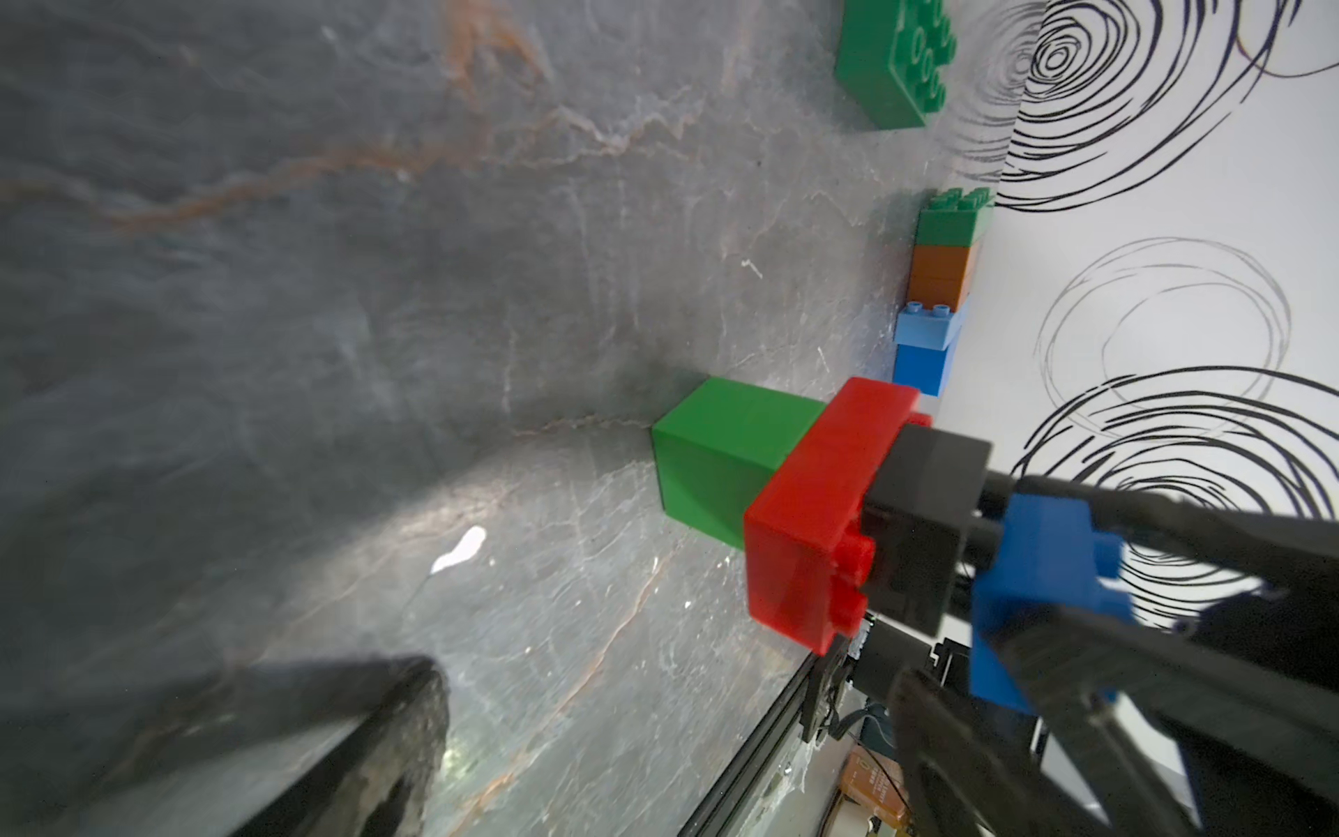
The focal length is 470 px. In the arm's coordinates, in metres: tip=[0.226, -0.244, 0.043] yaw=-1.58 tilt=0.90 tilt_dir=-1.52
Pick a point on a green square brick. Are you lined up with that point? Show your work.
Green square brick: pixel (955, 216)
Spot straight below the gripper: (549, 601)
Offset right in the picture ≈ 0.301 m
Offset up in the picture ≈ 0.074 m
Picture right, in the arm's axes = (cos(yaw), sin(yaw)) = (cos(-1.58), sin(-1.58)) = (-0.009, -1.000)
Picture up, in the arm's axes = (-sin(yaw), cos(yaw)) = (1.000, -0.009)
Move = offset right × picture right + offset up × picture up = 0.301 × (-0.009, -1.000) + 0.074 × (1.000, -0.009) = (0.071, -0.302) m
Goal = tip + move = (0.226, -0.244) + (0.071, -0.302) = (0.297, -0.546) m
Distance to move = √(0.071² + (-0.302)²) = 0.310 m
Lined up (within 0.02 m)? 0.310 ≥ 0.02, so no
